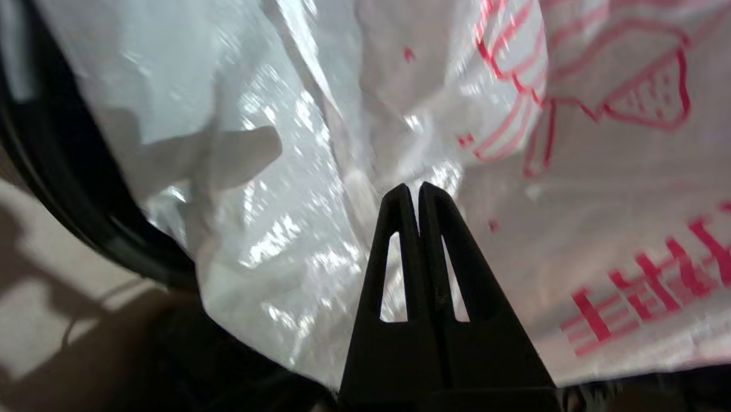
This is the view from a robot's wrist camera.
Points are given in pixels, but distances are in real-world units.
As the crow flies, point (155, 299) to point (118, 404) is 14.7 cm.
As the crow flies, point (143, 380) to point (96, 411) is 5.7 cm.
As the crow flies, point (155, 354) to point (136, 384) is 4.5 cm.
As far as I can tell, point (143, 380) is 53.8 cm from the camera.
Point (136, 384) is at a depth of 53.4 cm.
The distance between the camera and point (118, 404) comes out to 52.5 cm.
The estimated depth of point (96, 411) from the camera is 51.1 cm.
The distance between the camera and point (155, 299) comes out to 51.7 cm.
